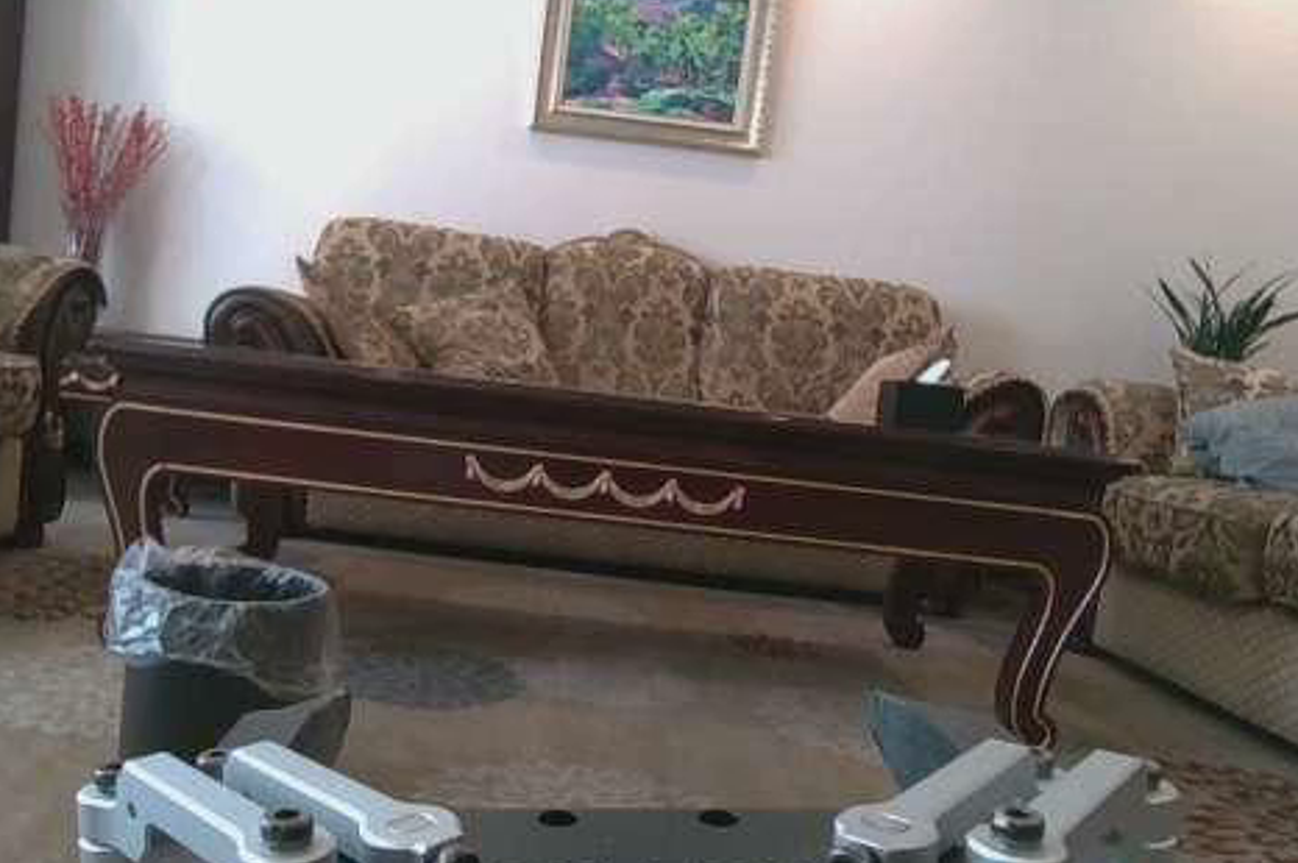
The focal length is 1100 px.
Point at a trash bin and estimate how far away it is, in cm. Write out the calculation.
Pixel: (221, 636)
Opposite edges: (109, 649), (335, 652)
Size in the image = √((335 − 109)² + (652 − 649)²) = 226 px
Actual size ≈ 24.4 cm
Depth = focal length × actual size / size in the image = 1100 × 24.4 / 226 = 118.8 cm
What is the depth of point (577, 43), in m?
3.739
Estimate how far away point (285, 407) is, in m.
1.771
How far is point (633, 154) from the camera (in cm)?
378.4
